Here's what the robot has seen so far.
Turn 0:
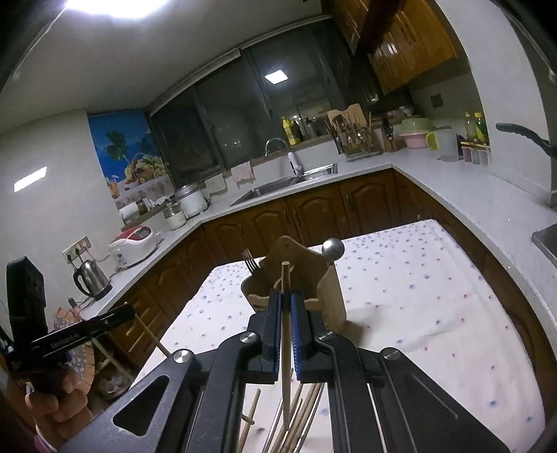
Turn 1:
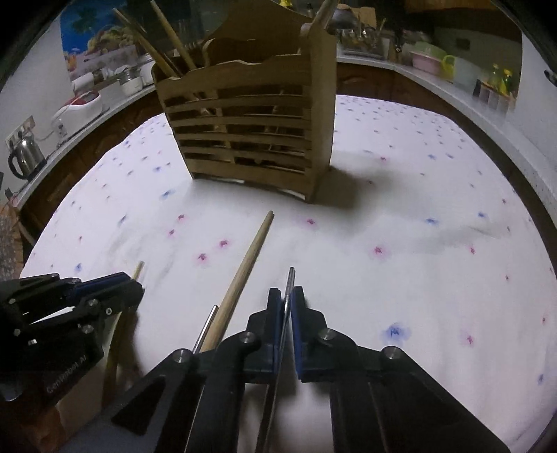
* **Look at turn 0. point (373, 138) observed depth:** 144 centimetres
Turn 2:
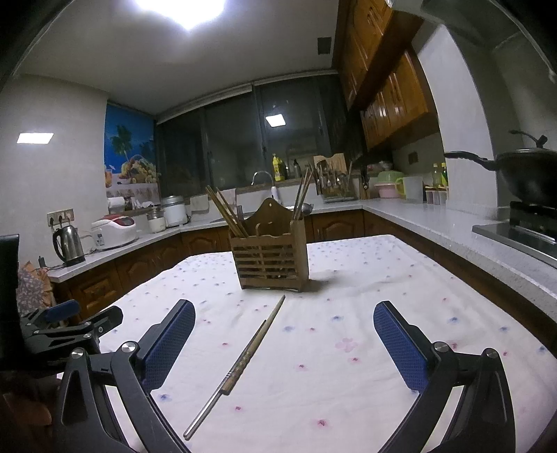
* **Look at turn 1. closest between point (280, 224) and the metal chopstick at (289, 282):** the metal chopstick at (289, 282)
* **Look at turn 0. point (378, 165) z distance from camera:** 114 centimetres
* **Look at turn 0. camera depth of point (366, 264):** 49 centimetres
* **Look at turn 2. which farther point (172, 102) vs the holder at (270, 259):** point (172, 102)
